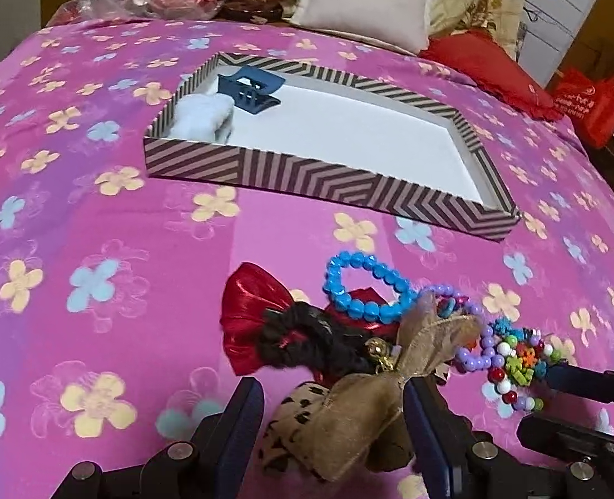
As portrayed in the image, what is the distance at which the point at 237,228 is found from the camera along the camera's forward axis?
0.789ft

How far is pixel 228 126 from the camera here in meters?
0.30

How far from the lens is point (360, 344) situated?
0.17 m

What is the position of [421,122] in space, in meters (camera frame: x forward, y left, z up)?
(0.430, -0.152, 0.179)

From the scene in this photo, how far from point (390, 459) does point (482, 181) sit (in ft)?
1.03

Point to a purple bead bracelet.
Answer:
(474, 338)

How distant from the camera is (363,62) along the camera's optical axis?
1.698 ft

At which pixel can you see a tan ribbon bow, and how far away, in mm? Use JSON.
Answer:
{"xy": [384, 385], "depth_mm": 137}

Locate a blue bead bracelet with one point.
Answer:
(367, 285)

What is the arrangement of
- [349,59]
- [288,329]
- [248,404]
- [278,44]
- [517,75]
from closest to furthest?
[248,404] → [288,329] → [349,59] → [278,44] → [517,75]

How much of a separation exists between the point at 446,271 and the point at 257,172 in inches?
6.54

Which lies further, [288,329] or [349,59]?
[349,59]

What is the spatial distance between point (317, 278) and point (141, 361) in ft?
0.40

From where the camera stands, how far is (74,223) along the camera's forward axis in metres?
0.22

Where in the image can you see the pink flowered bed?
(28, 213)

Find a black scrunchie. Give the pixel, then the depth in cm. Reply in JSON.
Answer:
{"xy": [303, 338], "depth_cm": 17.1}

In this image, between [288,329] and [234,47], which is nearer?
[288,329]

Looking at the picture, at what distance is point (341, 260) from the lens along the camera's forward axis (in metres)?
0.23

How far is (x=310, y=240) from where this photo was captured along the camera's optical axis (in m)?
0.25

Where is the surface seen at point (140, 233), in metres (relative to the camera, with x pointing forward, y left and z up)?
(0.222, 0.117, 0.014)

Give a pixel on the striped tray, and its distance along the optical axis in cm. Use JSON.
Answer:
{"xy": [328, 177], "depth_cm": 25.7}

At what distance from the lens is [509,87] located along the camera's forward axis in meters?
0.70

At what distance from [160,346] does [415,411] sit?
0.14 meters
